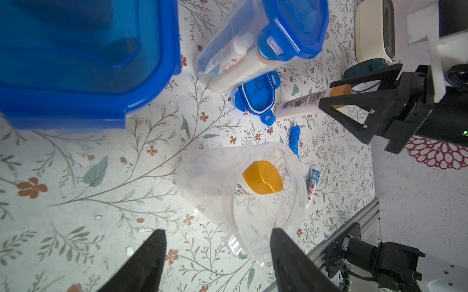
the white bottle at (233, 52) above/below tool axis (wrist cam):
9.2 cm up
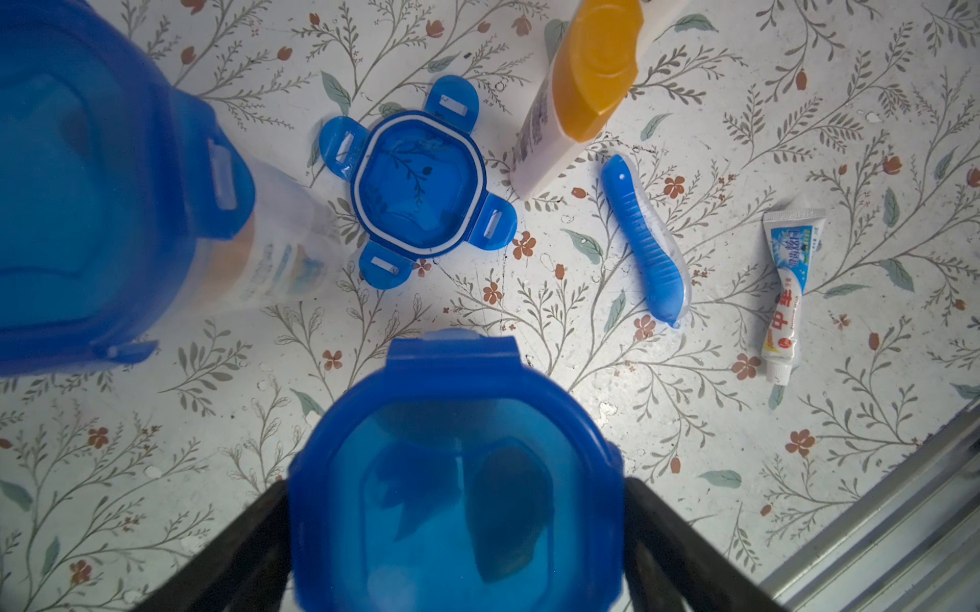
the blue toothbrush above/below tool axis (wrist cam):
1.7 cm up
